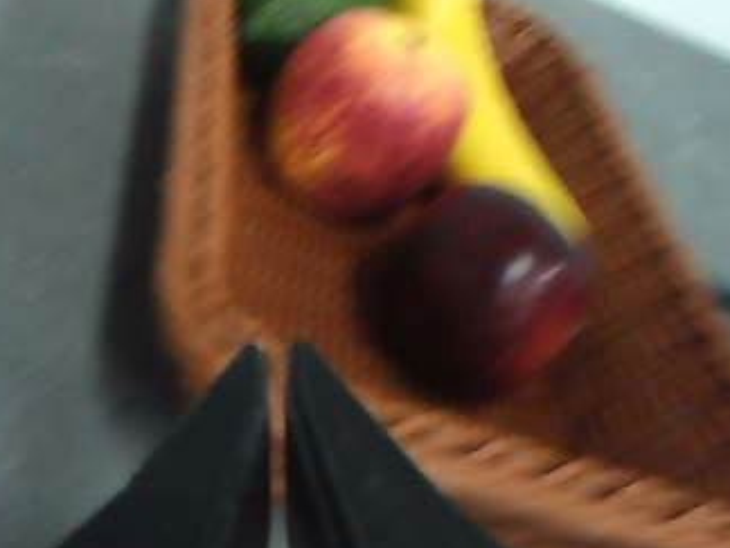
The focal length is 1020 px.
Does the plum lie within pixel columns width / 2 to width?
yes
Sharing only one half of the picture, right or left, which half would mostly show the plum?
right
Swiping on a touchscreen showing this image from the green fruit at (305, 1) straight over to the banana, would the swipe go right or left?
right
